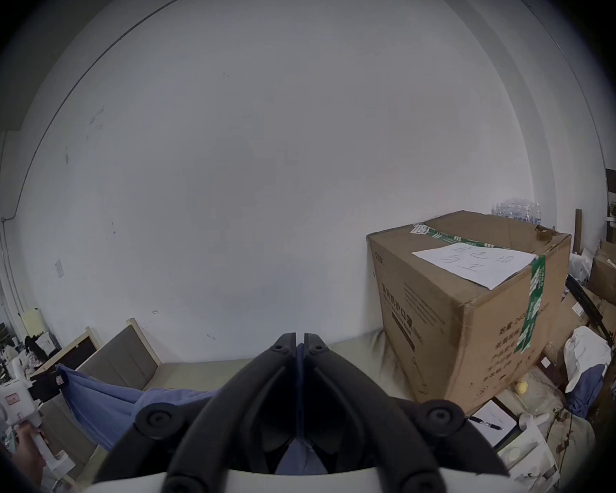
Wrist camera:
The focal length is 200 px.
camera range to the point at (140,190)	0.782 m
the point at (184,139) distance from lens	0.739 m
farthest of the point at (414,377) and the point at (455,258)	The point at (414,377)
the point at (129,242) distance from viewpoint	0.841 m
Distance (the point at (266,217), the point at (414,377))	0.837 m
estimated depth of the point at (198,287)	0.895 m
